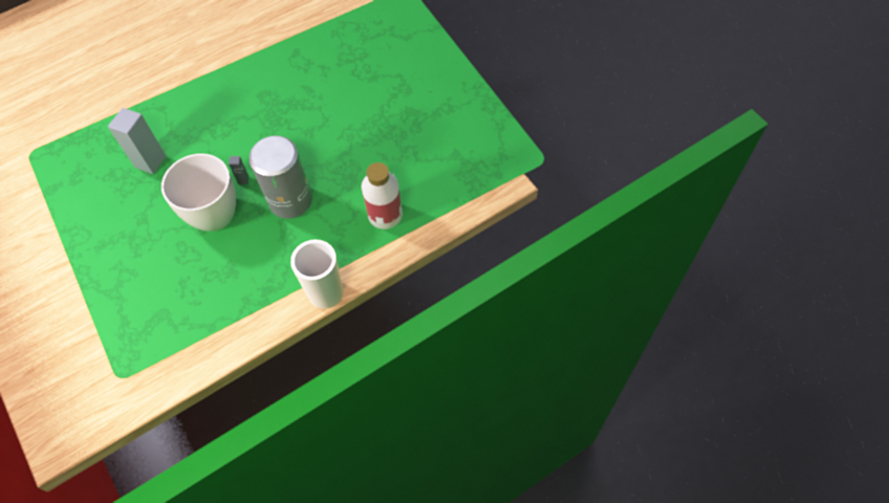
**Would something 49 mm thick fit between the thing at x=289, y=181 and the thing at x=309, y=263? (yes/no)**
Yes.

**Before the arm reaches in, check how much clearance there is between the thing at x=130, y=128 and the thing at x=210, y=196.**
80 mm.

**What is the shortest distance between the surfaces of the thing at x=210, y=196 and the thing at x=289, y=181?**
36 mm.

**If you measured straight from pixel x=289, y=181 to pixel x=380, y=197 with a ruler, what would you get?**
126 mm.

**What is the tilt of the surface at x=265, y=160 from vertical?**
90°.

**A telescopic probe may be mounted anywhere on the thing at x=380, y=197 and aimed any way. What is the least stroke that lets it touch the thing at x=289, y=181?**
86 mm.

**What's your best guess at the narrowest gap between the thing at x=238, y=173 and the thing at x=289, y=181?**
42 mm.

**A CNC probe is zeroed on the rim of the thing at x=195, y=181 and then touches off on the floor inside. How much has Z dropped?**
85 mm.

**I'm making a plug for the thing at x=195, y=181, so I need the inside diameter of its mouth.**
89 mm.

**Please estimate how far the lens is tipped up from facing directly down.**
28°.

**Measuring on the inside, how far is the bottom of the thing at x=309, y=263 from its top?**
99 mm.

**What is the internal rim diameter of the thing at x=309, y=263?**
50 mm.

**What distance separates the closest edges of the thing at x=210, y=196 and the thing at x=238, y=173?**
15 mm.

